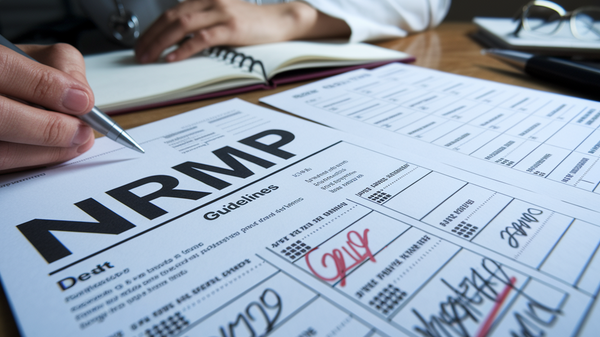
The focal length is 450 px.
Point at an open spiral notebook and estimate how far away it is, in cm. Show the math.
Location: (223, 72)
Opposite edges: (91, 84), (413, 58)
Size in pixels = √((413 - 91)² + (84 - 58)²) = 323 px
Real size ≈ 29.2 cm
Distance = focal length × real size / size in pixels = 450 × 29.2 / 323 = 40.7 cm
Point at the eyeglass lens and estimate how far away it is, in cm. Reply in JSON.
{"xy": [591, 24], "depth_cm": 57.4}
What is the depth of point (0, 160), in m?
0.262
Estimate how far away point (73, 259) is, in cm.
20.8
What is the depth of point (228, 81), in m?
0.384
